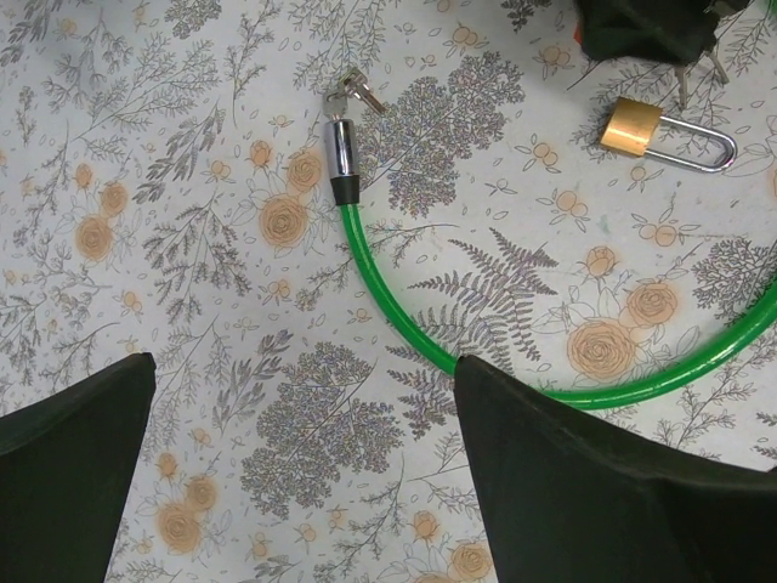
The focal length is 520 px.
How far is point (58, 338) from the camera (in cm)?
48.4
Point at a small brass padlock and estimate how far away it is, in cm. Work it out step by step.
Position in the image: (636, 118)
Edges: (609, 121), (735, 155)
Span in the image = √((735 - 609)² + (155 - 121)²) = 131 px
Physical span ≈ 7.5 cm
Distance = focal length × physical span / span in the image = 520 × 7.5 / 131 = 29.8 cm
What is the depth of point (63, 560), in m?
0.10
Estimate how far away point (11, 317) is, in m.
0.50
